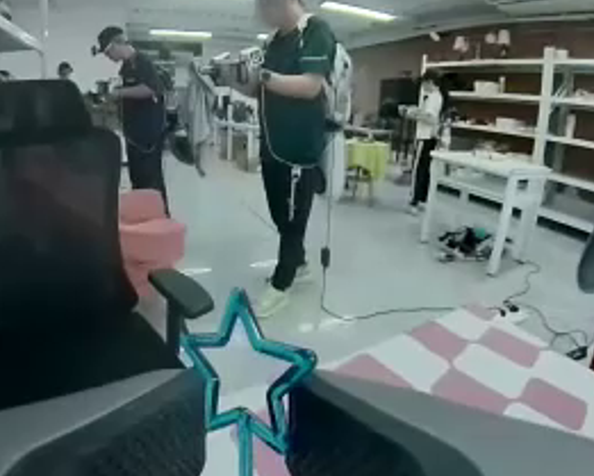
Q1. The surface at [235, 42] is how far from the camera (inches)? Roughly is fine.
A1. Its depth is about 196 in.

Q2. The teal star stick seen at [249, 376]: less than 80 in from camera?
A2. Yes.

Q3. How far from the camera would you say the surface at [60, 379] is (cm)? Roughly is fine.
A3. About 64 cm from the camera.

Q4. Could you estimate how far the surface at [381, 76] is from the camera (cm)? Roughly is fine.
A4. Roughly 537 cm from the viewpoint.

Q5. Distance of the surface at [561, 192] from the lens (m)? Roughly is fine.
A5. 3.87 m from the camera.

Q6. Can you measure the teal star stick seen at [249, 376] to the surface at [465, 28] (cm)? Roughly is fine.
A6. It's about 549 cm.

